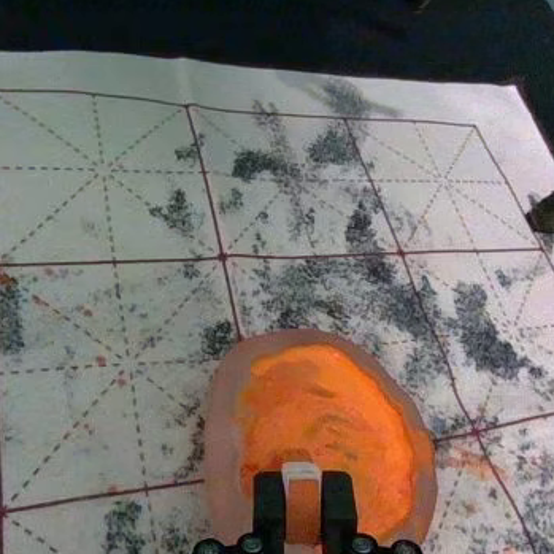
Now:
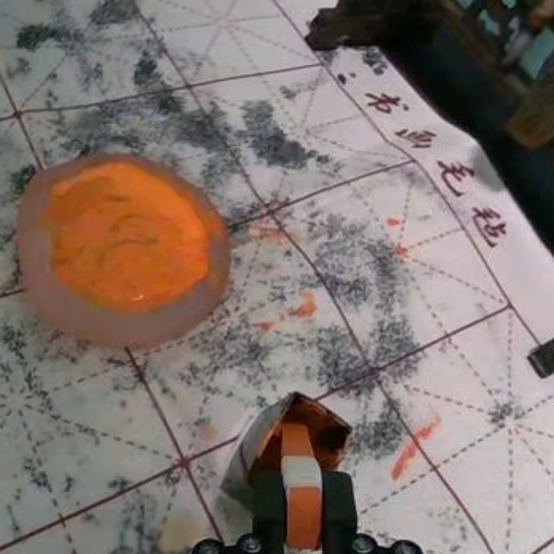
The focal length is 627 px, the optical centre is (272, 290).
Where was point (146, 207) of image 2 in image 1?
[350, 409]
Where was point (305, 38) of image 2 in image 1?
[526, 215]
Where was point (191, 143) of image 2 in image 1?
[397, 325]
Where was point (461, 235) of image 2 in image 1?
out of view
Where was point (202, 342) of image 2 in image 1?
out of view
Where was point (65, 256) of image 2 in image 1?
[257, 460]
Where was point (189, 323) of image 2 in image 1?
out of view
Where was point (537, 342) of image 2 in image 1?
out of view
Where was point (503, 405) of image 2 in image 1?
out of view
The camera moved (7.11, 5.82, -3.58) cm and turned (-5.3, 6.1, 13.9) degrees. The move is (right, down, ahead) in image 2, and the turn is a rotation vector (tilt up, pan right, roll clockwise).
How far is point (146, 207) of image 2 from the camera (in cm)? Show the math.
Same point in image 1: (350, 409)
Lens distortion: small
Corrected for the turn = (350, 409) rotated by (5.3, -6.1, -13.9) degrees = (302, 336)
Disparity in x = 302 − 146 = 156 px
Pixels from centre = 302 − 272 = 30 px
Depth = (focal length × move right − pixels from centre × move ahead) ÷ disparity = (627 × 7.11 − 30 × (-3.58)) ÷ 156 = (4457.97 − (-107.4)) ÷ 156 = 4565.37 ÷ 156 = 29.3 cm
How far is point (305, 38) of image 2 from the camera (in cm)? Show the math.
Same point in image 1: (526, 215)
Lens distortion: small
Corrected for the turn = (526, 215) rotated by (5.3, -6.1, -13.9) degrees = (424, 109)
Disparity in x = 424 − 305 = 119 px
Pixels from centre = 424 − 272 = 152 px
Depth = (focal length × move right − pixels from centre × move ahead) ÷ disparity = (627 × 7.11 − 152 × (-3.58)) ÷ 119 = (4457.97 − (-544.16)) ÷ 119 = 5002.13 ÷ 119 = 42.0 cm
